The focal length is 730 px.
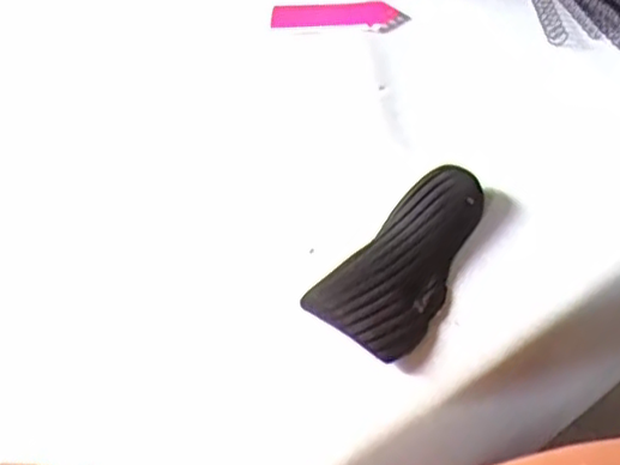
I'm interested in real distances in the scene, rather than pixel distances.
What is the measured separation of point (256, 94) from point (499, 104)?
269mm

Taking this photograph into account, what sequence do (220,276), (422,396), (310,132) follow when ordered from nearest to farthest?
(422,396) → (310,132) → (220,276)

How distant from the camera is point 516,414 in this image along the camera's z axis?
0.395m

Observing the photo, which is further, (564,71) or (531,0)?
(564,71)

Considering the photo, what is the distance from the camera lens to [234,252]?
0.542 m

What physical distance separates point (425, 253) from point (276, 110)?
0.166 meters

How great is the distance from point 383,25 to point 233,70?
109mm

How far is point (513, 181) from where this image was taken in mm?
793

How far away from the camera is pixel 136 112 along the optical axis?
1.750ft

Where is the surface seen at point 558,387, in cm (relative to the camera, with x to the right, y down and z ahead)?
(14.1, 8.8, 40.7)

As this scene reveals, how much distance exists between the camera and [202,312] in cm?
53.2

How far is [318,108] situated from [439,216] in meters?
0.130

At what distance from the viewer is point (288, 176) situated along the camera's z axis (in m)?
0.506

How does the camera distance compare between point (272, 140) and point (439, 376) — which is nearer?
point (439, 376)

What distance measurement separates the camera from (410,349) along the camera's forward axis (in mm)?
366

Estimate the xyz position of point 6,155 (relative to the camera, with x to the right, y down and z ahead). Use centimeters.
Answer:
(-21.9, -5.6, 53.8)

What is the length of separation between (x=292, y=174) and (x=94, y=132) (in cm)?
15.1

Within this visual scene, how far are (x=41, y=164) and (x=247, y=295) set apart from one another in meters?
0.175

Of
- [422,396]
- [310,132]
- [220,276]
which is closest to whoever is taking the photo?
[422,396]

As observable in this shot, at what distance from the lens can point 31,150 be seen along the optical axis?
53.7 cm

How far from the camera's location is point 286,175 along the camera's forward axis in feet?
1.662

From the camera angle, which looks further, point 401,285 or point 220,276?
point 220,276

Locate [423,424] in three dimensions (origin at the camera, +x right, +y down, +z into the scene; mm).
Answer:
(55, 93, 348)
